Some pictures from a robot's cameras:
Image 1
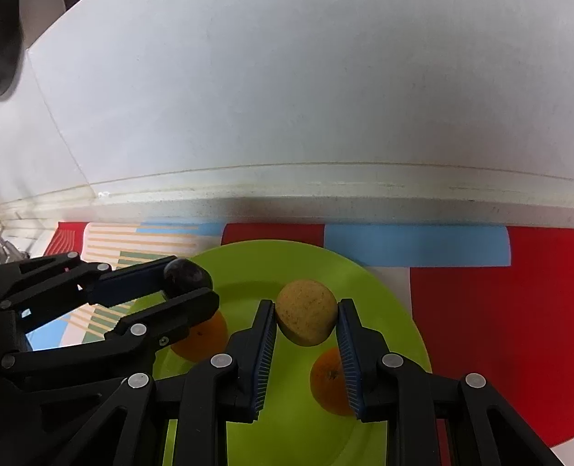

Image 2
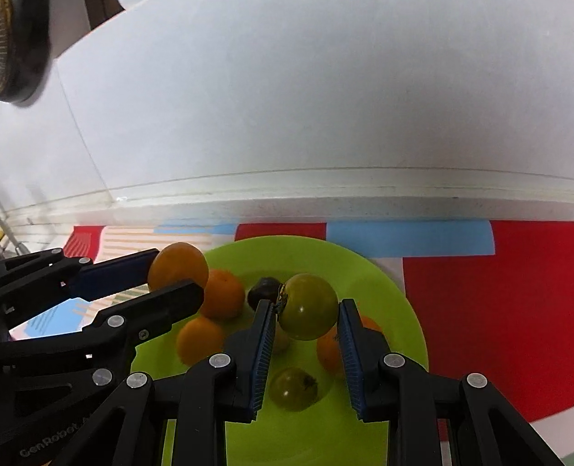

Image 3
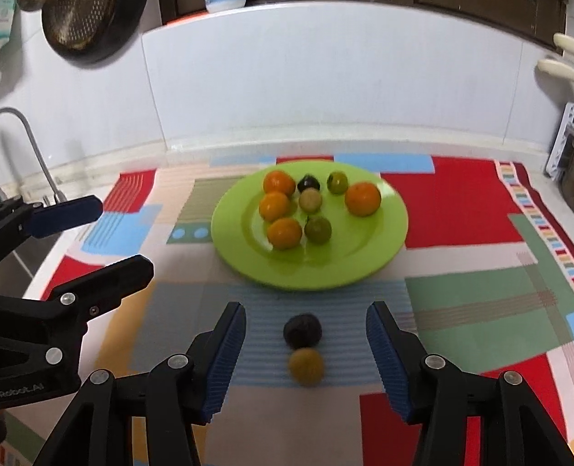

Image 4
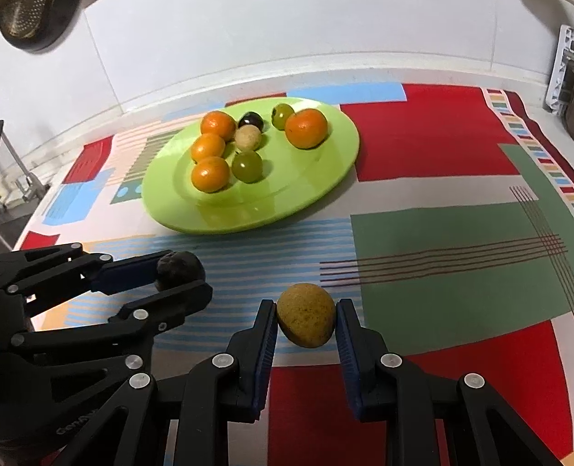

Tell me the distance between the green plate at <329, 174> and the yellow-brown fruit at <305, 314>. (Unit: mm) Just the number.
138
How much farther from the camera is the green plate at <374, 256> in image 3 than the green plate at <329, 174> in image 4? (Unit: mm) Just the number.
40
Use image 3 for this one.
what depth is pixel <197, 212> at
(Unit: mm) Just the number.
360
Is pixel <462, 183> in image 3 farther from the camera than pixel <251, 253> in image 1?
yep
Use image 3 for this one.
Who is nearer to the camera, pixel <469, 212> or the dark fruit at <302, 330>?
dark fruit at <302, 330>
